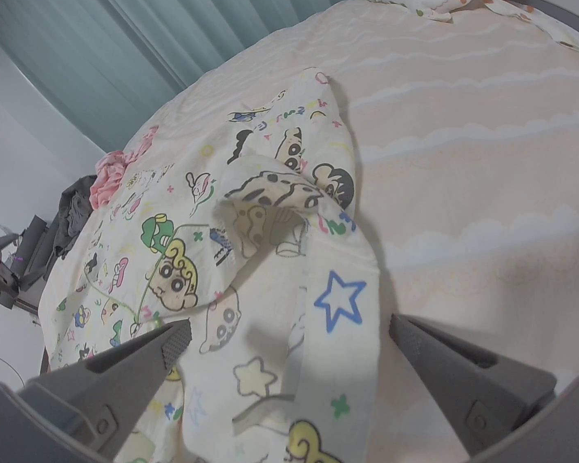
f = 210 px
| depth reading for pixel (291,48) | 42 centimetres |
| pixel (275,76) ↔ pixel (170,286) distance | 36 centimetres |
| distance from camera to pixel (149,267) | 19 centimetres |
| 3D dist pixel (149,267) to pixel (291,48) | 56 centimetres |
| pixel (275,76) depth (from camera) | 31 centimetres |
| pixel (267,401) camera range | 9 centimetres |
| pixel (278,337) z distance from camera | 10 centimetres |
